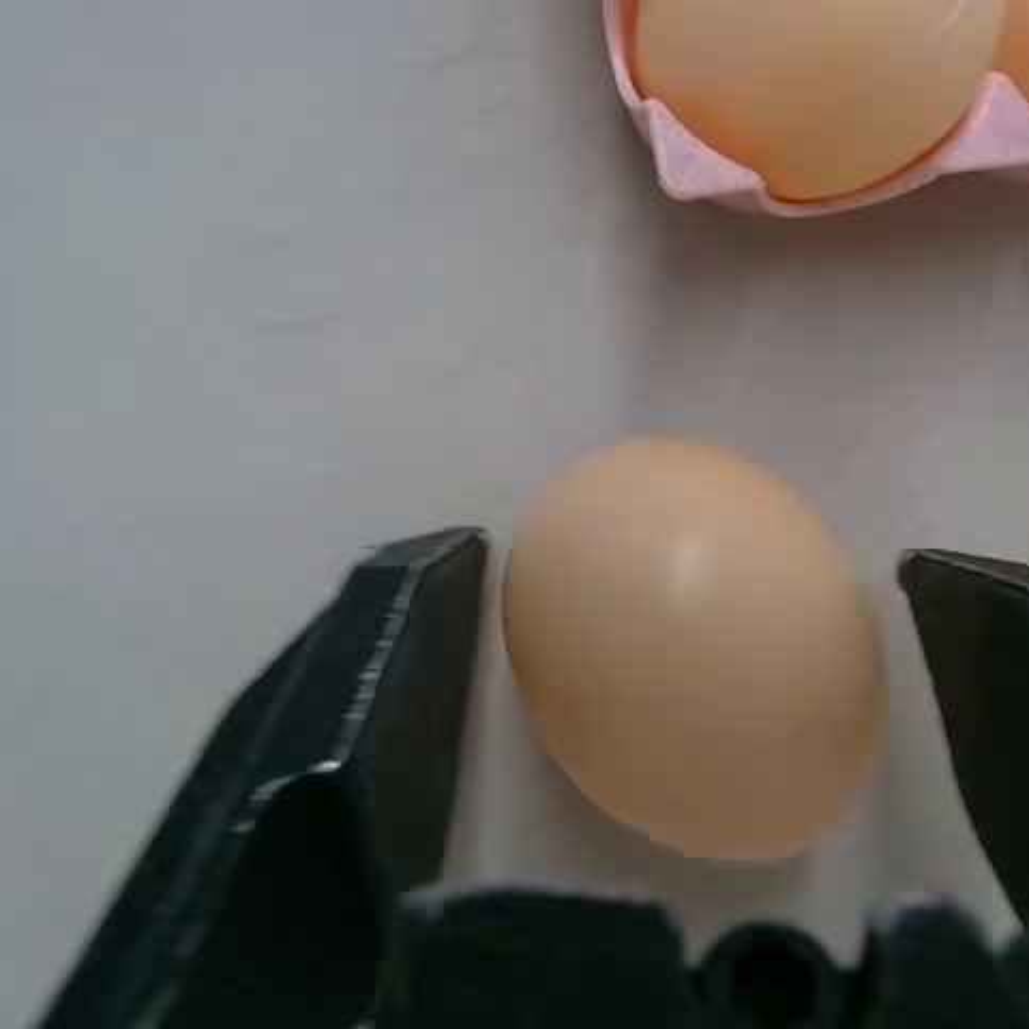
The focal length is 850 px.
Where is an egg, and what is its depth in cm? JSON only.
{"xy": [689, 627], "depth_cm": 8.1}
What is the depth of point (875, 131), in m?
0.095
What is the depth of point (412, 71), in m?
0.122
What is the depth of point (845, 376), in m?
0.124
